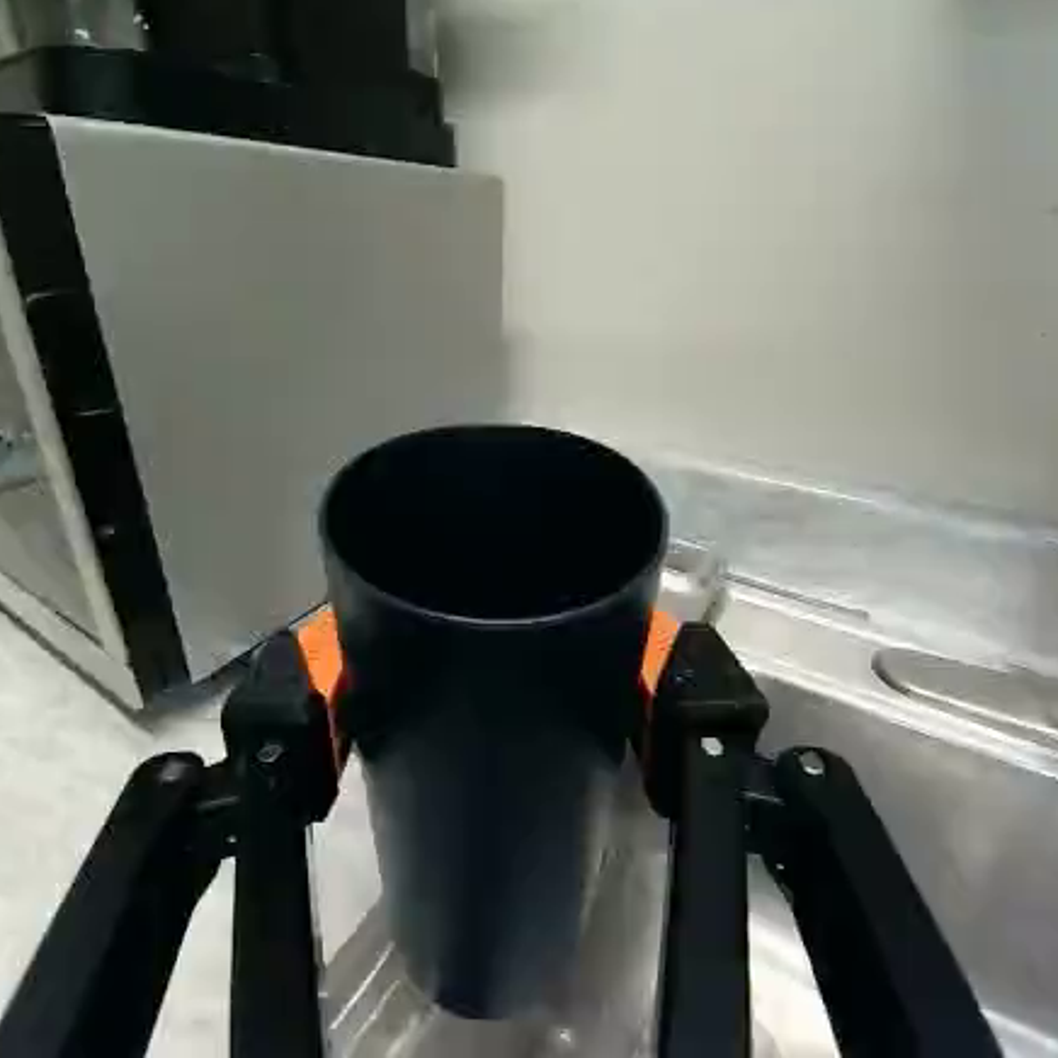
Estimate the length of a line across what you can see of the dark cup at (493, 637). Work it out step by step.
True span ≈ 16.4 cm
Opposite edges: (493, 428), (493, 1015)
Span in the image = 1015 - 428 = 587 px
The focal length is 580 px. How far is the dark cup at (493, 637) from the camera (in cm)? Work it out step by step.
Distance from the camera = focal length · true span / span in the image = 580 · 16.4 / 587 = 16.2 cm
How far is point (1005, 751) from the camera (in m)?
0.342
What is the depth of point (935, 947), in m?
0.086
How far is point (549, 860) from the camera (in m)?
0.126
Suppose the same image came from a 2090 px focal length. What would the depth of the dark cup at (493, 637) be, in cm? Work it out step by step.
Distance from the camera = focal length · true span / span in the image = 2090 · 16.4 / 587 = 58.4 cm
